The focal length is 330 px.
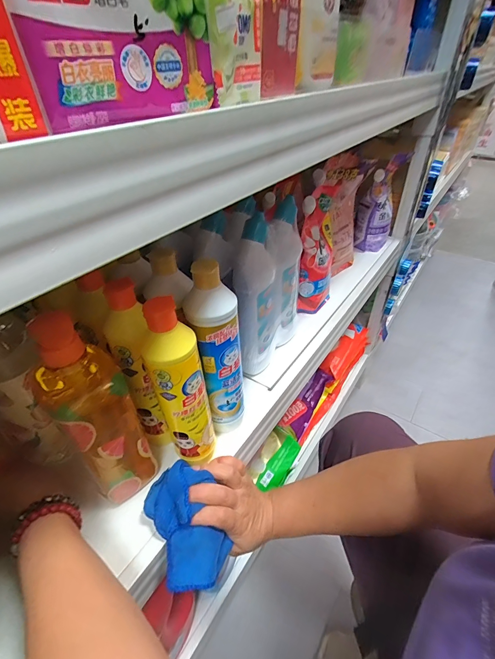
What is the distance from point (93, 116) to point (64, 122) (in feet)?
0.052

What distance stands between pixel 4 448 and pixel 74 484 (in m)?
0.089

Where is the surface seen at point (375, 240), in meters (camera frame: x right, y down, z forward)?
(0.328, -0.229, 0.848)

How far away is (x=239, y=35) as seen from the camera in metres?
0.225

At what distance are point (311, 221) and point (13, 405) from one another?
494 millimetres

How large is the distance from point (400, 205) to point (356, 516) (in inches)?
34.73

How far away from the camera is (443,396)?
1.338 metres

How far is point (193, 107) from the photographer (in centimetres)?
21.2

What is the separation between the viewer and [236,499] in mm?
385

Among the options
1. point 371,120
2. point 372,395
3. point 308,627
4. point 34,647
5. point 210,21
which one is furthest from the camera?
point 372,395

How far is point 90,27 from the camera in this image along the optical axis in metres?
0.156

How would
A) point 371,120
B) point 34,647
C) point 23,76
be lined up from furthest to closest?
point 371,120, point 34,647, point 23,76

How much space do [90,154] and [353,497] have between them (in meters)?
0.411

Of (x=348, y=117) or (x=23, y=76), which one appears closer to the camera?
(x=23, y=76)

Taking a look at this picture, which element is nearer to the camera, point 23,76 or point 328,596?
point 23,76

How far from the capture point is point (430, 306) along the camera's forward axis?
1573mm

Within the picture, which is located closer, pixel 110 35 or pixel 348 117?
pixel 110 35

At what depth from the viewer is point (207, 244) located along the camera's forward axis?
459mm

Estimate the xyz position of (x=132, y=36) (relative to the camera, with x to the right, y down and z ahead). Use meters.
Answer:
(-0.060, -0.152, 0.171)

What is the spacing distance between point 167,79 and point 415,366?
4.706 ft

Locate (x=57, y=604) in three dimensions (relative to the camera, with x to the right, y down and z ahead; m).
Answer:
(-0.139, 0.202, 0.242)

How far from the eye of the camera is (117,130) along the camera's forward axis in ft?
0.519

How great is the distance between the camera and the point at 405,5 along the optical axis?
0.458 m
